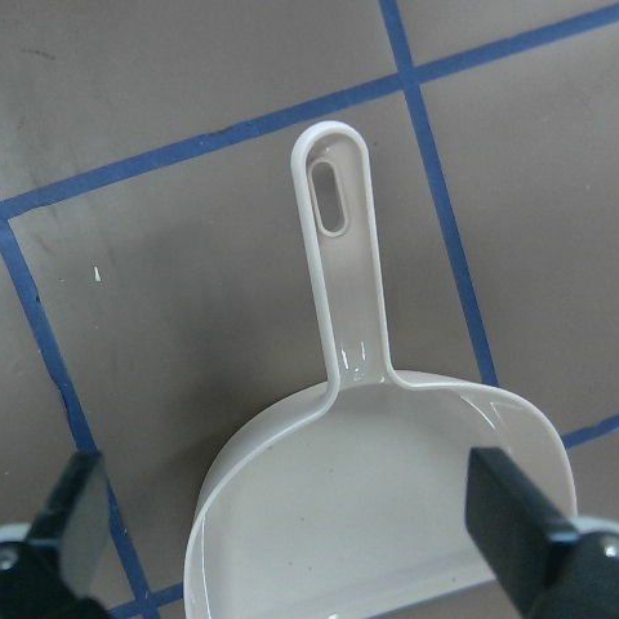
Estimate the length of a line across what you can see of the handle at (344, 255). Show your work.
Real size ~ 12.9 cm
Edges: (323, 123), (366, 382)
Size in pixels = sqrt((366 - 323)**2 + (382 - 123)**2) = 263 px
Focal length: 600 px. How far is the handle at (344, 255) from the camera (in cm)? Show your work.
Distance from the camera = focal length * real size / size in pixels = 600 * 12.9 / 263 = 29.4 cm
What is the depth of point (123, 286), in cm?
33.4
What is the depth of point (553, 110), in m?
0.349
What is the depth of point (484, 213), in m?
0.352
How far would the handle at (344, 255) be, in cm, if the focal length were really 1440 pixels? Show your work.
Distance from the camera = focal length * real size / size in pixels = 1440 * 12.9 / 263 = 70.6 cm
